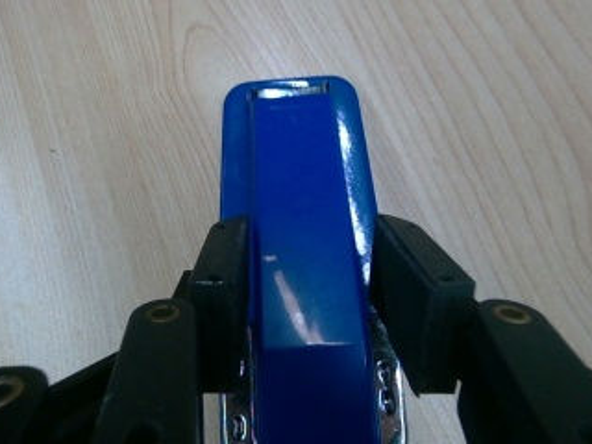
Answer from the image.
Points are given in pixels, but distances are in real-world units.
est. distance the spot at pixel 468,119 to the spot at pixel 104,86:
14.1 cm
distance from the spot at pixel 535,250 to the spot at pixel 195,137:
12.8 cm
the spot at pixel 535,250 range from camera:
14.3 cm
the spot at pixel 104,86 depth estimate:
15.5 cm
